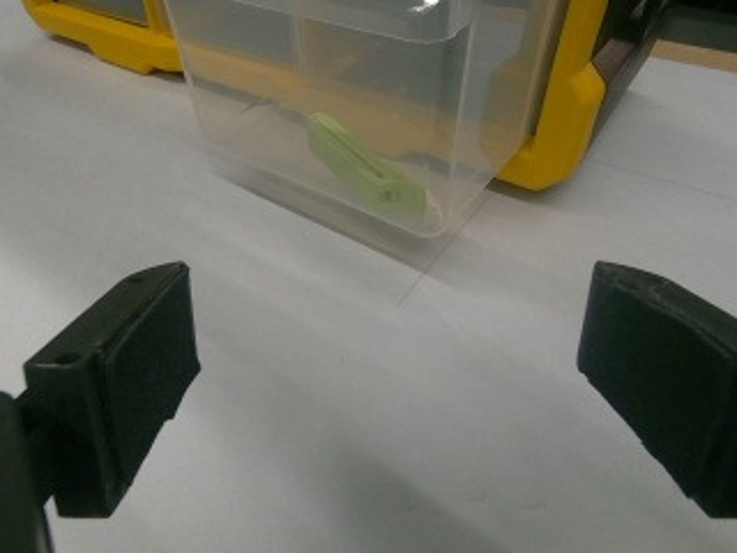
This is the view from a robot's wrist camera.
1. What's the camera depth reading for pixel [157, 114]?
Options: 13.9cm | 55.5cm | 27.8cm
27.8cm
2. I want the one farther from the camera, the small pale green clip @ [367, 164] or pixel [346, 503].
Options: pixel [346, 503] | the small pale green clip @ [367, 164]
the small pale green clip @ [367, 164]
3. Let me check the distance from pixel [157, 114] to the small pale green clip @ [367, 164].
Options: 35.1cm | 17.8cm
17.8cm
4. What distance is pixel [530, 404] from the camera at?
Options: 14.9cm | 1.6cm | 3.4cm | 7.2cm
14.9cm
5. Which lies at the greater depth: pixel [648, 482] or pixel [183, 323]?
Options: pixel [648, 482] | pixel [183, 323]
pixel [648, 482]
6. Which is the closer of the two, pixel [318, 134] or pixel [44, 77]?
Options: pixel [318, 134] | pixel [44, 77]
pixel [318, 134]
